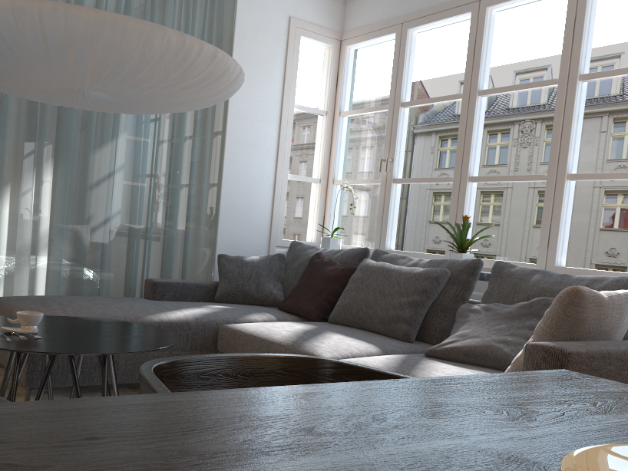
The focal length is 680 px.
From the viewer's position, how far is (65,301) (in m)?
3.67

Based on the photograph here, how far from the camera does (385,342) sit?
3.27m

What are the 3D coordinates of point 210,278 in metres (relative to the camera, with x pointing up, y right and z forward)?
(-0.31, -0.75, 4.88)

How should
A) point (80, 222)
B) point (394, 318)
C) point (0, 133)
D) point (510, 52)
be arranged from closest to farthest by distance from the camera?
point (394, 318)
point (0, 133)
point (80, 222)
point (510, 52)

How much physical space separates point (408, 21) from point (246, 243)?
1.93 meters

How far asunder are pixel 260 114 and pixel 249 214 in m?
0.73

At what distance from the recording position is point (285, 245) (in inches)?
206

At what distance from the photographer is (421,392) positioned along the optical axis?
1039 mm

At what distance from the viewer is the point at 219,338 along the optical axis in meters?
3.58

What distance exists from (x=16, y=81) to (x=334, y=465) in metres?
2.75

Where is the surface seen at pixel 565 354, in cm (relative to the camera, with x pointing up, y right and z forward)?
(-35, 73, 197)

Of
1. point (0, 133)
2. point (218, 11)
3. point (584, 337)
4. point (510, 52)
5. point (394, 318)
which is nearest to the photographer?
point (584, 337)

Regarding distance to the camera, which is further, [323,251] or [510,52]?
[510,52]

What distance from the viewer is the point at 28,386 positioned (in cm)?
307

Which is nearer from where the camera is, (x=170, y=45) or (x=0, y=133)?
(x=170, y=45)

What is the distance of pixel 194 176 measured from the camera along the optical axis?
4773 mm

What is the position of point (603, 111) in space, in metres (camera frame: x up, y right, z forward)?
(10.41, 24.50, 58.89)

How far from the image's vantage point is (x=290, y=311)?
4093mm

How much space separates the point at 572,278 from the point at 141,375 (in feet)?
8.00

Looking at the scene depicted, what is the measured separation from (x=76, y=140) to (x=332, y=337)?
2.17m

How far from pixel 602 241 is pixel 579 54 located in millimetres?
59095

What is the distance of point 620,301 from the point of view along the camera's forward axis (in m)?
2.32

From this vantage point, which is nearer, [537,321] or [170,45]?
[170,45]
